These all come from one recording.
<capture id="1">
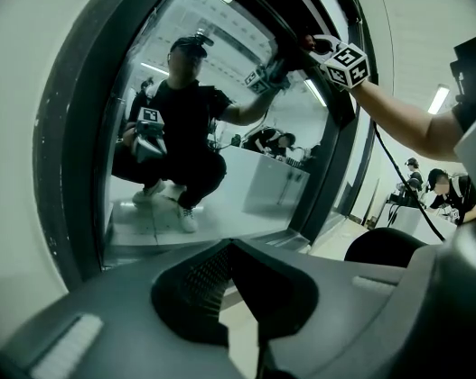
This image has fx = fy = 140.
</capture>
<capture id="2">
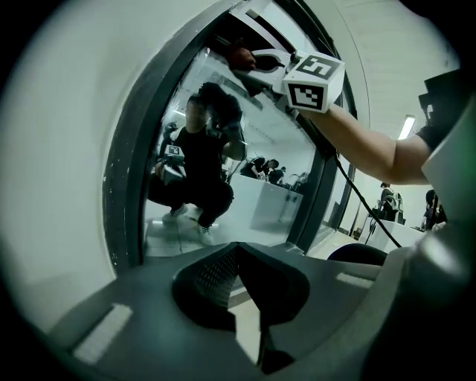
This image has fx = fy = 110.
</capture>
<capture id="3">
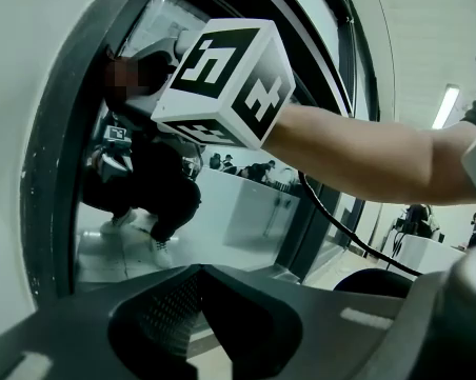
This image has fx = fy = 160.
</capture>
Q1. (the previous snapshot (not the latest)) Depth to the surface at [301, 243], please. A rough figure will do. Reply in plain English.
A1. Close to 73 cm.

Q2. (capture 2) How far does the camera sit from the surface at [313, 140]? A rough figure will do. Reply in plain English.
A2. About 61 cm.

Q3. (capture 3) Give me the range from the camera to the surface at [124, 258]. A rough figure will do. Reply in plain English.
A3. Approximately 64 cm.

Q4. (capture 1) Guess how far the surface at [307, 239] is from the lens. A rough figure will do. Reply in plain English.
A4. About 78 cm from the camera.

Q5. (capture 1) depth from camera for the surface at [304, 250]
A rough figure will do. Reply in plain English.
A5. About 72 cm.

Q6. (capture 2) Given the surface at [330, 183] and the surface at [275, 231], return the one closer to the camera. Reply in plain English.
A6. The surface at [330, 183], I think.

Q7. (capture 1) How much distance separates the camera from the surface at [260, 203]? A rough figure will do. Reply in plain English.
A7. About 138 cm from the camera.

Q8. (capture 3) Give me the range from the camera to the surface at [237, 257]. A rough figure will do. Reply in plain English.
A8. 117 cm, roughly.

